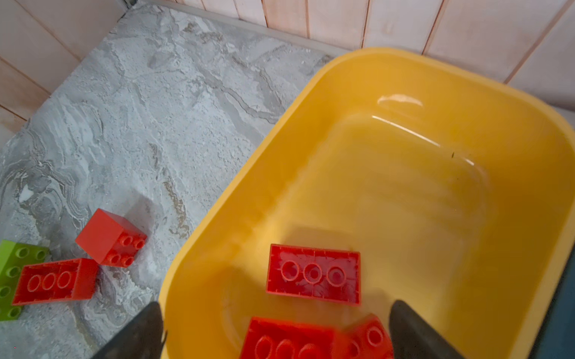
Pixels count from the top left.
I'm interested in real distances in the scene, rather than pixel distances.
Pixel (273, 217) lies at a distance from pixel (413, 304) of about 116 mm.
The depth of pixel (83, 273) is 220 mm.
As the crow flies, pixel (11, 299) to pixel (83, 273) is 81 mm.
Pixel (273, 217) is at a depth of 217 mm.
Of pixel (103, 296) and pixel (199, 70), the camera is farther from pixel (199, 70).
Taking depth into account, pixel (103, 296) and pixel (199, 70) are 252 mm apart.
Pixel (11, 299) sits 228 mm from the camera.
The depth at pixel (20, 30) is 334 mm.
